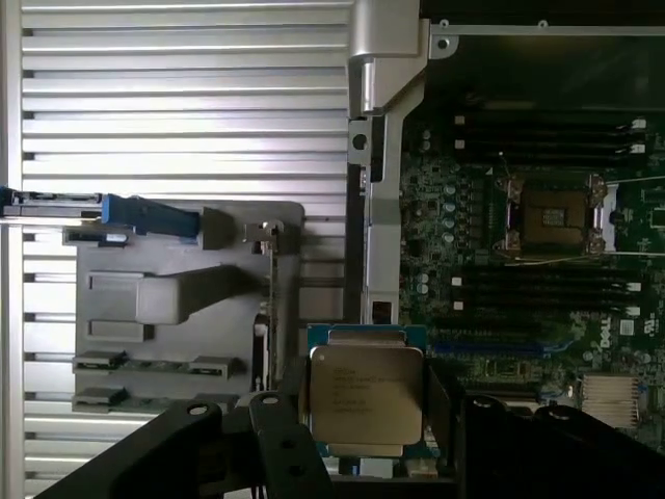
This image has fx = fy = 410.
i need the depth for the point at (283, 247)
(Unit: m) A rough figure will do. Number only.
0.38
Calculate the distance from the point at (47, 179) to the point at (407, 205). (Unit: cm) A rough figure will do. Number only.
35
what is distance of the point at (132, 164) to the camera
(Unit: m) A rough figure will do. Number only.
0.40
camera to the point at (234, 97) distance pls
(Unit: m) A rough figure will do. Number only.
0.39
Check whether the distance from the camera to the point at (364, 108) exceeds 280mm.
no
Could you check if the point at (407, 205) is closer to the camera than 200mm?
no
